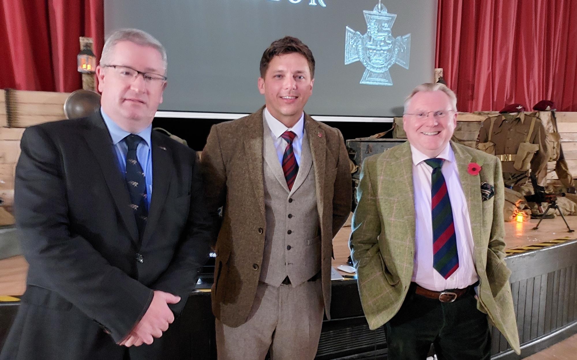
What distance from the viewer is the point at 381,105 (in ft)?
14.0

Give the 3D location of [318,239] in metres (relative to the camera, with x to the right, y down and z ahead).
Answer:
(0.12, 0.23, 1.36)

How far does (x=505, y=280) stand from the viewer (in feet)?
4.35

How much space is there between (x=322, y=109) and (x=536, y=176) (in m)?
2.61

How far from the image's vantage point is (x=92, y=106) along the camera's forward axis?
2637 millimetres

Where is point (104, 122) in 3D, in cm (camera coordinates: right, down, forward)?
(-51, -16, 100)

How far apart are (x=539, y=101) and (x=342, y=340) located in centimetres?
462

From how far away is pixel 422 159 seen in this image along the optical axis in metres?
1.36

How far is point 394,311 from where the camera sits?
1.30 meters

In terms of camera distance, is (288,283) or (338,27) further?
(338,27)

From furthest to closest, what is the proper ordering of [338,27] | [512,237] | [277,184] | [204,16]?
1. [338,27]
2. [204,16]
3. [512,237]
4. [277,184]

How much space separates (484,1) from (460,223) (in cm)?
460

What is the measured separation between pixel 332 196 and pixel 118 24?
2.75 metres

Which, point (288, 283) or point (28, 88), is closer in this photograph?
point (288, 283)

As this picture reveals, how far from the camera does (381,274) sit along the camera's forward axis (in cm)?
137

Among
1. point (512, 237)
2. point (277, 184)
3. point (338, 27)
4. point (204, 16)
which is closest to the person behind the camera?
point (277, 184)

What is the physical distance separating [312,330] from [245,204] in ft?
1.81

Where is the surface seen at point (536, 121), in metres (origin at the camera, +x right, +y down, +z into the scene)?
(2.75, -0.64, 3.95)

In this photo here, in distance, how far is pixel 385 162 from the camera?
4.65 feet

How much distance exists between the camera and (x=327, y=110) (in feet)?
13.3

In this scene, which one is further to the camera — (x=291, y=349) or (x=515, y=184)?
(x=515, y=184)

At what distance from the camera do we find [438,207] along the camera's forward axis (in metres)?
1.31

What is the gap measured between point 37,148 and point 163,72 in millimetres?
377
